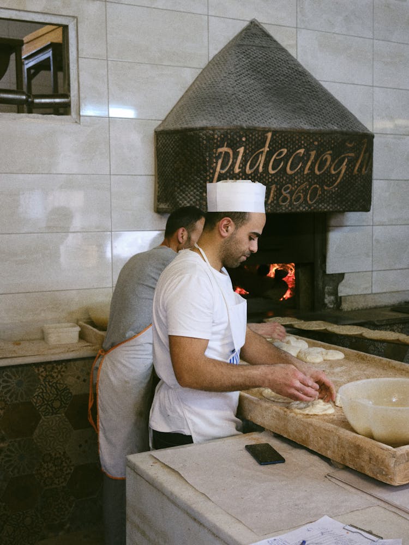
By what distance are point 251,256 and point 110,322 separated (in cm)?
169

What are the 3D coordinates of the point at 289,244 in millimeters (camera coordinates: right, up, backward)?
(667, 221, -4516)

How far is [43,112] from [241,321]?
288 cm

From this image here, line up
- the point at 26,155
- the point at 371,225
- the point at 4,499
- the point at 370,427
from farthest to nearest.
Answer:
1. the point at 371,225
2. the point at 26,155
3. the point at 4,499
4. the point at 370,427

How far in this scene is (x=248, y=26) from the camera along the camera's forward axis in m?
4.14

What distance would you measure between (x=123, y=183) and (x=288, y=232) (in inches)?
55.5

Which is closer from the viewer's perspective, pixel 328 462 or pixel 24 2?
pixel 328 462

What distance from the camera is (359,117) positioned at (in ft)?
15.3

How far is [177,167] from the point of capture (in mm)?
3625

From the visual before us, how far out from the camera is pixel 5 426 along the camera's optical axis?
9.88 ft

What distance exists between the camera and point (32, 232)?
3611 millimetres

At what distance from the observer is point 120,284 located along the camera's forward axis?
2.84 metres

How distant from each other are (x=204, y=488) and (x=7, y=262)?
2.44 metres

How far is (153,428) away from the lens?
2086 millimetres

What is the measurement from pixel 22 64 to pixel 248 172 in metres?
1.89

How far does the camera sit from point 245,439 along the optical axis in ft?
6.29

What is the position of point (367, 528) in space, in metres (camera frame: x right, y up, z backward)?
(0.38, -0.59, -1.33)

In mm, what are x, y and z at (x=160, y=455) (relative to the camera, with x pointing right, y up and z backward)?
(-136, -567, -1778)

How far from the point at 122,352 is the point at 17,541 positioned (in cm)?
128

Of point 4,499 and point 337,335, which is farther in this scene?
point 337,335

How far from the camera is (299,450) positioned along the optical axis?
1809 millimetres

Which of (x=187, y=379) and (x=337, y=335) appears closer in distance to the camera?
(x=187, y=379)

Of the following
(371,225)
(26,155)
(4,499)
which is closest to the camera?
(4,499)
